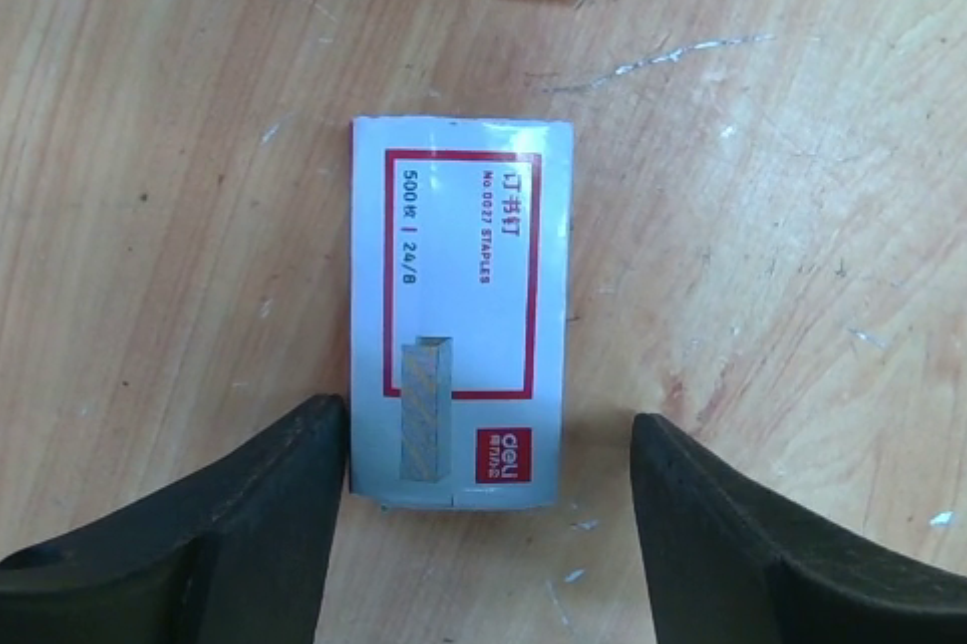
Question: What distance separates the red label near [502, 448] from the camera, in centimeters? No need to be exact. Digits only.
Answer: 14

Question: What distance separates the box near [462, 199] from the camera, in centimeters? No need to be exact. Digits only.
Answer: 13

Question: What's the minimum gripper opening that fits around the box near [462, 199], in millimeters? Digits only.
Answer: 37

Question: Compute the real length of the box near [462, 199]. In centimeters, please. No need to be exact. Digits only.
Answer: 7

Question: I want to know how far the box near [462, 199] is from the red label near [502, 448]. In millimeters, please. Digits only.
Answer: 44

